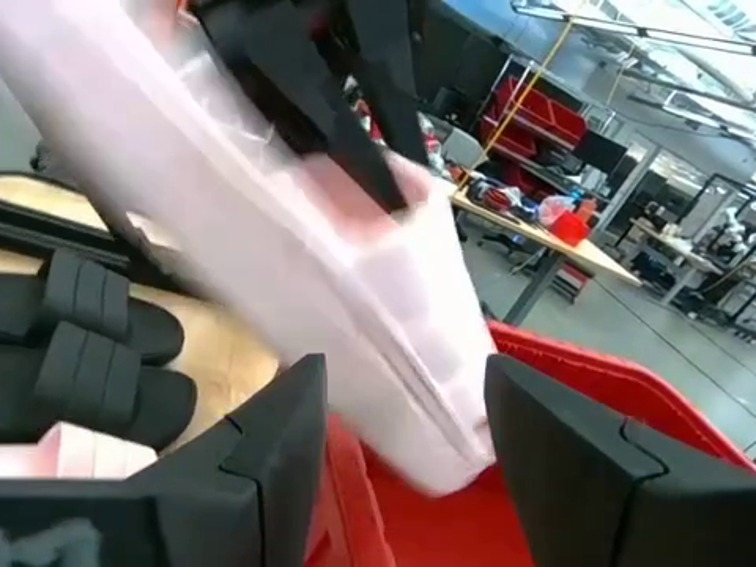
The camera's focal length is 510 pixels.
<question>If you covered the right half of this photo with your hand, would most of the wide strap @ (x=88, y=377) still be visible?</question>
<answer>Yes.</answer>
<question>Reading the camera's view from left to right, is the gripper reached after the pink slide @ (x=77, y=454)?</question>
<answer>Yes.</answer>
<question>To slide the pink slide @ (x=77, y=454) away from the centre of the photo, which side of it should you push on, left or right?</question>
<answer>Right.</answer>
